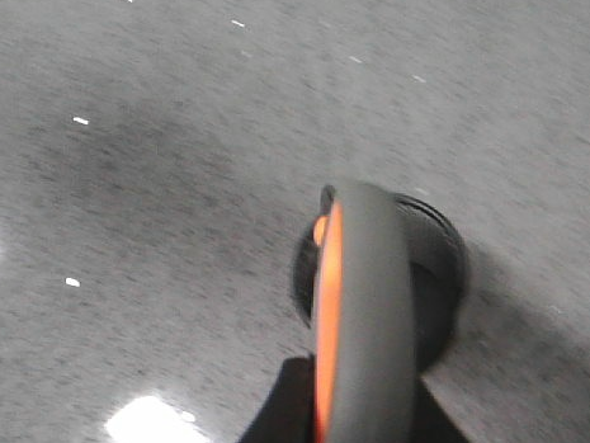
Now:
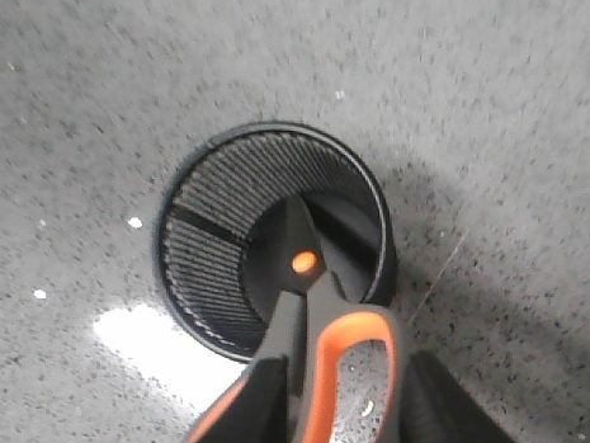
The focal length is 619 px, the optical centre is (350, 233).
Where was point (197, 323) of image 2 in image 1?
moved
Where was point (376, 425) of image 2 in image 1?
out of view
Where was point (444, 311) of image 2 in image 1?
[493, 355]
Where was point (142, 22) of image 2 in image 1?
[270, 122]
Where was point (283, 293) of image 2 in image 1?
moved
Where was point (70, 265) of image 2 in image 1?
[196, 297]
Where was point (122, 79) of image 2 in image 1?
[251, 161]
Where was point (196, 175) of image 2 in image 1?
hidden
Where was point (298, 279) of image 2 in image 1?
moved
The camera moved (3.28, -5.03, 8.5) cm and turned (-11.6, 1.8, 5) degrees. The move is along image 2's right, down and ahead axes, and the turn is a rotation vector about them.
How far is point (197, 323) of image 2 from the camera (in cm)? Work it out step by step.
In image 1: it moved, so can't triangulate
Estimated depth ≈ 23.4 cm
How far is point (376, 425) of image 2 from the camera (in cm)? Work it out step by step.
In image 1: out of view, so can't triangulate
Estimated depth ≈ 30.3 cm
